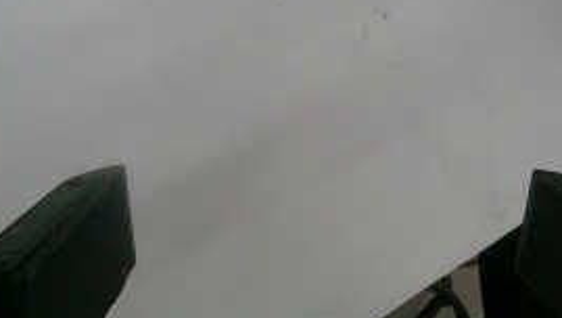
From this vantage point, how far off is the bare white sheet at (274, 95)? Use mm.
Roughly 202 mm.
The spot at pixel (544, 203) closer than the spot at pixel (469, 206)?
Yes.
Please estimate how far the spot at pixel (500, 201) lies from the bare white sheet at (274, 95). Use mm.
Roughly 123 mm.
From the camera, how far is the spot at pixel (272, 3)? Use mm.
Roughly 204 mm.
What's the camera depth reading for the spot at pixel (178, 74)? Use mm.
Roughly 194 mm.
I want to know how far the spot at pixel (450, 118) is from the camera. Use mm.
Roughly 219 mm.
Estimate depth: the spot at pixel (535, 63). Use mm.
Roughly 229 mm.
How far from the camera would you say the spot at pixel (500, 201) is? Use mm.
Roughly 223 mm.
